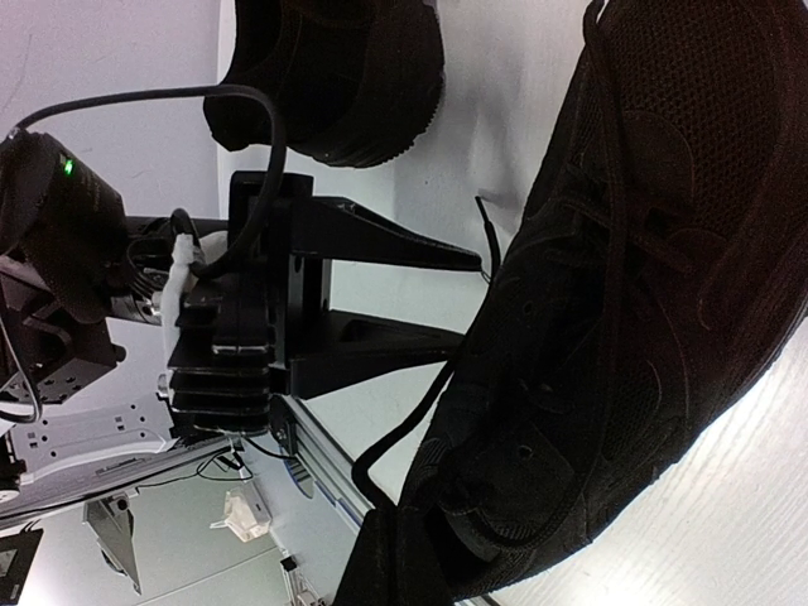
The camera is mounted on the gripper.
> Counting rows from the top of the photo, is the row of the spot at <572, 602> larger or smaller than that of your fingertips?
Larger.
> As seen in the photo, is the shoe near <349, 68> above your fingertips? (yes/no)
Yes.
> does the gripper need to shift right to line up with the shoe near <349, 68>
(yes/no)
No.
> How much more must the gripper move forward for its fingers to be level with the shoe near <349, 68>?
15.2 cm.
